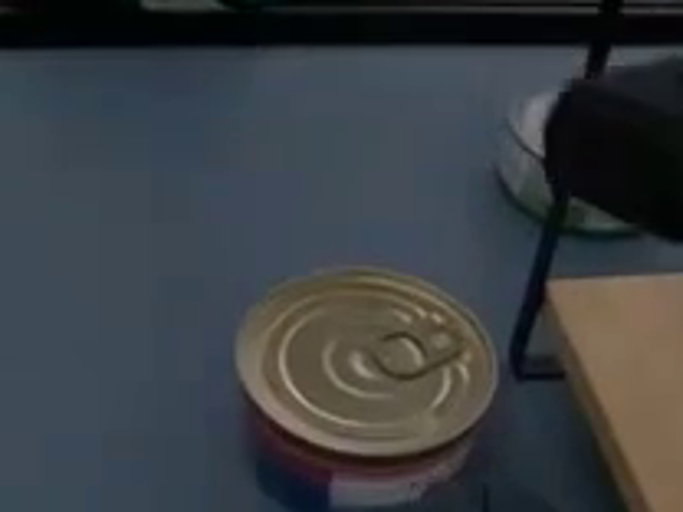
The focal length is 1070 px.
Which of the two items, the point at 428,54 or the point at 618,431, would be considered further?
the point at 428,54

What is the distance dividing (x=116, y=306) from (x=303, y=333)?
99 mm

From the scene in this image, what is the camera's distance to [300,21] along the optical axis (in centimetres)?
60.0

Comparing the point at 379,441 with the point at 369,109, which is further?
the point at 369,109

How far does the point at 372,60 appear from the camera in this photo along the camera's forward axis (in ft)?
1.949

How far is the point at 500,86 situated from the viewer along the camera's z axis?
58.3 centimetres

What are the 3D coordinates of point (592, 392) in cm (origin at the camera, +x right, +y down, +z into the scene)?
(8.4, 4.5, 34.7)

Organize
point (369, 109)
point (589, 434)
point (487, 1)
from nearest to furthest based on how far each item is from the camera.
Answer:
point (589, 434), point (369, 109), point (487, 1)

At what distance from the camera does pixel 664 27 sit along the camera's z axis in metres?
0.649

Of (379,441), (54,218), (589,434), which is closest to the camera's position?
(379,441)

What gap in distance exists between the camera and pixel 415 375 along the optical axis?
354mm

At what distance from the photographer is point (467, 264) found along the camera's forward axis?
0.463 m

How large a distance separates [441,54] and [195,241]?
21.7 centimetres

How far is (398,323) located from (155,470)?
99 millimetres

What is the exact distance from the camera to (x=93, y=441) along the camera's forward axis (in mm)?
371

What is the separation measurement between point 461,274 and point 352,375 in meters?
0.122

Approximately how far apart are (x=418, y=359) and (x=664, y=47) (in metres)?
0.365

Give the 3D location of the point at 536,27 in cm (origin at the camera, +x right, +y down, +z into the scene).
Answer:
(11.5, -13.3, 63.1)

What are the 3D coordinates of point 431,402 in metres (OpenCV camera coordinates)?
(0.030, 0.048, 0.346)

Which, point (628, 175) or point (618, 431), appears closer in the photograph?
point (628, 175)

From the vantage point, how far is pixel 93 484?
1.172 ft

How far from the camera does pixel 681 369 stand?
0.358 meters

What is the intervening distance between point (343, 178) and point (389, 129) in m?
0.051
